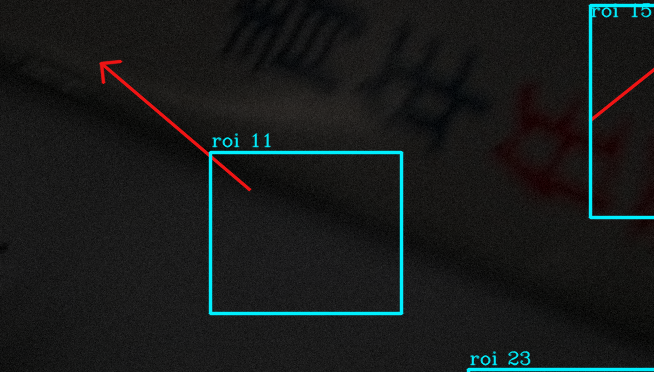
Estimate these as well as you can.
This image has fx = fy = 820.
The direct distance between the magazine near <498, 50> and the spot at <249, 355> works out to 0.06 m.
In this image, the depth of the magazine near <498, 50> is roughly 0.12 m.
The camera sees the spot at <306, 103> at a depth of 0.12 m.
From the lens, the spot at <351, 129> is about 0.11 m away.
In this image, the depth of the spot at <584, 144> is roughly 0.12 m.
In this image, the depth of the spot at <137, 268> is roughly 0.10 m.
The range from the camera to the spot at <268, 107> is 0.11 m.
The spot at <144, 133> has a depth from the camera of 0.11 m.
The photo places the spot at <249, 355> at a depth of 0.10 m.
